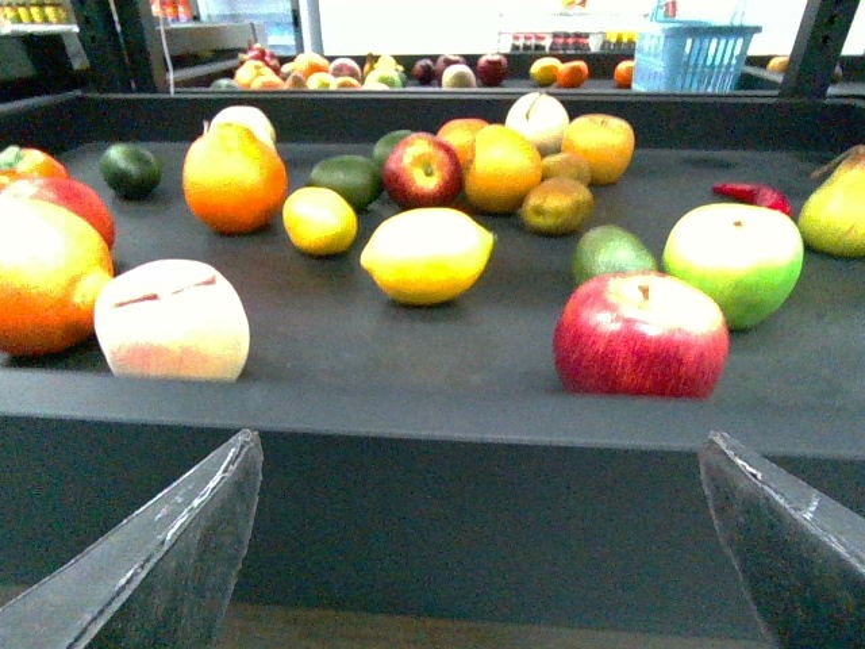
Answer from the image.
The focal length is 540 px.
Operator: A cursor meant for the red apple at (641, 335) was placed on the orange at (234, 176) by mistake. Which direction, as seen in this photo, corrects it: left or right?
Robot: Right
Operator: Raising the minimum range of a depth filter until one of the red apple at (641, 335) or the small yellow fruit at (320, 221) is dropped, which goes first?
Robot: The red apple
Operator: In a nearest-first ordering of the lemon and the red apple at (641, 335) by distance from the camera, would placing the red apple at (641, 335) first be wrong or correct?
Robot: Correct
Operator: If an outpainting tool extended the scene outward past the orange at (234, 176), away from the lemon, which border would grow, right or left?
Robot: Left
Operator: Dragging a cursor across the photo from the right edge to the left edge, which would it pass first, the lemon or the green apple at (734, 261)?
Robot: The green apple
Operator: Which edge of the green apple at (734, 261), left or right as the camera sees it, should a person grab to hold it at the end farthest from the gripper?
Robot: Right
